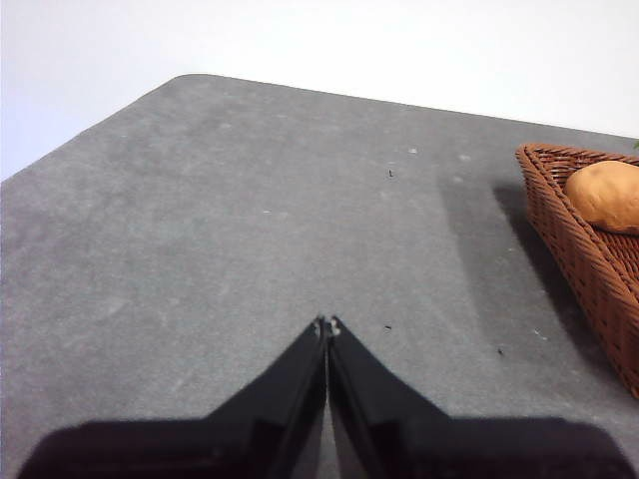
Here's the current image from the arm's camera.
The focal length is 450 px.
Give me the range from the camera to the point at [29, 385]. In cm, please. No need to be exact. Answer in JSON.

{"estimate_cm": 23}

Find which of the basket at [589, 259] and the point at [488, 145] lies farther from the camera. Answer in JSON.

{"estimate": "point at [488, 145]"}

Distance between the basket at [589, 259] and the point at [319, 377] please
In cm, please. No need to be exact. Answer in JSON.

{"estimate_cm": 25}

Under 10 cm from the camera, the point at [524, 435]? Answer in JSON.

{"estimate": true}

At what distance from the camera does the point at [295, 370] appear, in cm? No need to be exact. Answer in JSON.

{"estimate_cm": 10}

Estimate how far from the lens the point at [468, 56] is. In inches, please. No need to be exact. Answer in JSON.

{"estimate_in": 27}

